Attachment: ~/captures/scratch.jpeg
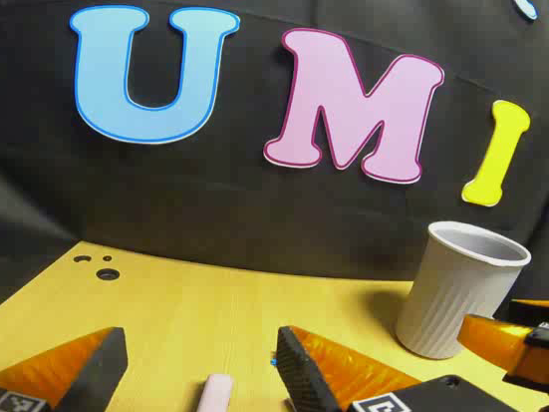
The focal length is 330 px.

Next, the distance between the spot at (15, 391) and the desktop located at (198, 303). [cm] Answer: 56
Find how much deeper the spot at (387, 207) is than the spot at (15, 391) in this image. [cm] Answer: 63
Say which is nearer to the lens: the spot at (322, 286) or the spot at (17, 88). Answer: spot at (17, 88)
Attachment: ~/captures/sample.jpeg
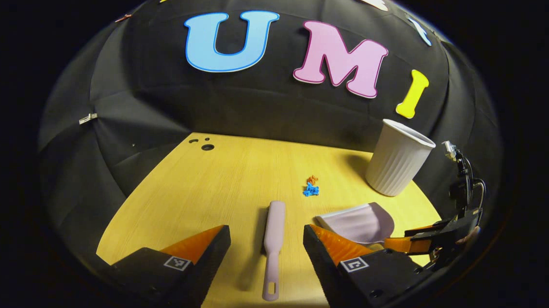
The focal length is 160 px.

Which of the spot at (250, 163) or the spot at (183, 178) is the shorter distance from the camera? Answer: spot at (183, 178)
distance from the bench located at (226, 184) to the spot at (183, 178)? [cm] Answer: 13
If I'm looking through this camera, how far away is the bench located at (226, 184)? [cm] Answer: 40
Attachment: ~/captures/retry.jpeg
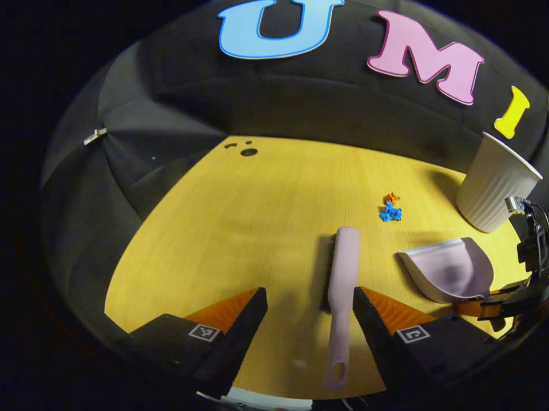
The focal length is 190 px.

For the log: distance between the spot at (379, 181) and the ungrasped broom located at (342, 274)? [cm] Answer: 32
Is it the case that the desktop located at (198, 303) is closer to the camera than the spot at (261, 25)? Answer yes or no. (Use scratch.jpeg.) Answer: no
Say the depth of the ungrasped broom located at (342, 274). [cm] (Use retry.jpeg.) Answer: 19
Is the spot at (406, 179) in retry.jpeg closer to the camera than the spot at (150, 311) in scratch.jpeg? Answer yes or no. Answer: yes
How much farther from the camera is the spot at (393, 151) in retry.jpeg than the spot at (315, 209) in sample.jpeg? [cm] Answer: 14
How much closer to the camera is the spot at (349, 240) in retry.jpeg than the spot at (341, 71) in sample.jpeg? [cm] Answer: 22
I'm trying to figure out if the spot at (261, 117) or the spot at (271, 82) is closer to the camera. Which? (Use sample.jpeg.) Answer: spot at (271, 82)
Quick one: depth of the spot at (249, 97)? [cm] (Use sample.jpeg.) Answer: 52
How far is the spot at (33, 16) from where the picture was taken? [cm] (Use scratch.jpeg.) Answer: 40
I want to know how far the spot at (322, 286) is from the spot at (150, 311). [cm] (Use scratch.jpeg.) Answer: 42
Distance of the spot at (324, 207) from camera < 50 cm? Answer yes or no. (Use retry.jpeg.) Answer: yes
